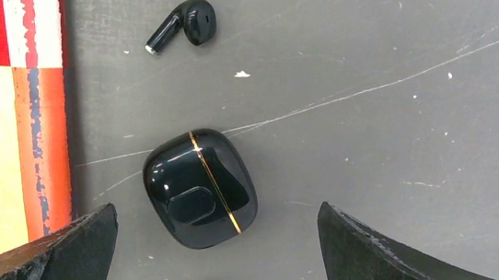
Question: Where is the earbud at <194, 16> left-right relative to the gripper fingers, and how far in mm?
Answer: About 9mm left, I think.

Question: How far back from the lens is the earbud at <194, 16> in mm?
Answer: Estimated at 144mm.

